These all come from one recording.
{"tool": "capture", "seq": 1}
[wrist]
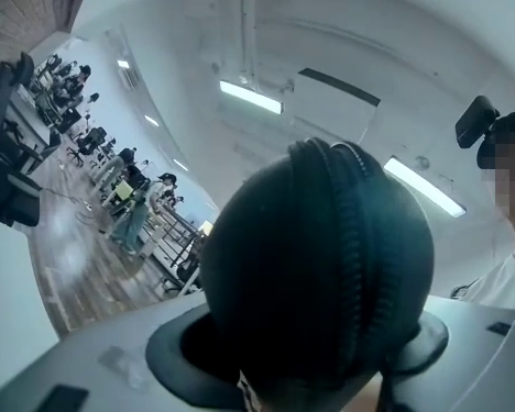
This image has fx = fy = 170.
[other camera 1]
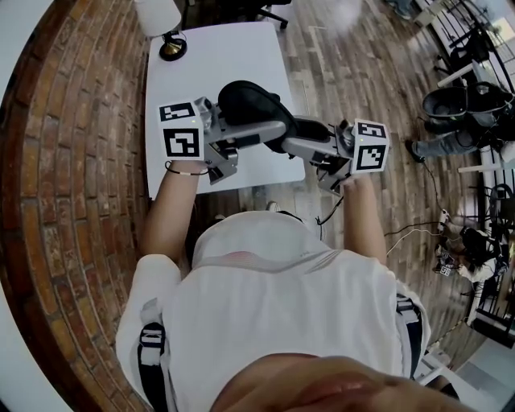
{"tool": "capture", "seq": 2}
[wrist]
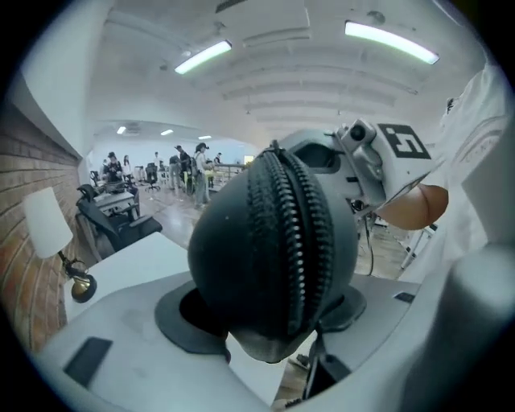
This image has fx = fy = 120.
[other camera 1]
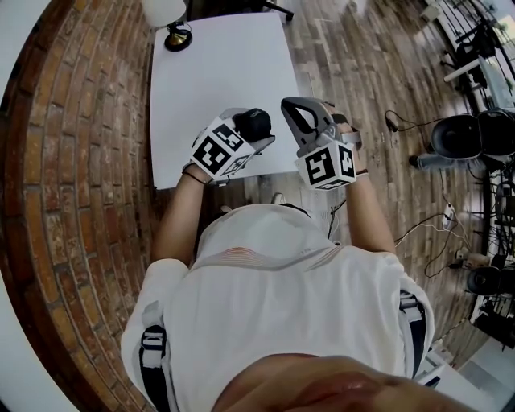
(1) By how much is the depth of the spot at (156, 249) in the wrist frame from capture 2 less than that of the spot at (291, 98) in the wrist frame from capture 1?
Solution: 120 centimeters
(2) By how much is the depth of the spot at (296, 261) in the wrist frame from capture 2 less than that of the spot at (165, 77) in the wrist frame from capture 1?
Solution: 225 centimeters
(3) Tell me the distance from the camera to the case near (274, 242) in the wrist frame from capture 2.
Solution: 7 centimeters
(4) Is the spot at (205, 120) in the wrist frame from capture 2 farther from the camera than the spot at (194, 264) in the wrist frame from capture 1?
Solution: yes
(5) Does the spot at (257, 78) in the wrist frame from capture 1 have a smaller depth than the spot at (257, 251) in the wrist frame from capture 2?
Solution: no
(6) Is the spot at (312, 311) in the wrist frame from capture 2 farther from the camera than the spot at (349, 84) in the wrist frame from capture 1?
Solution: no
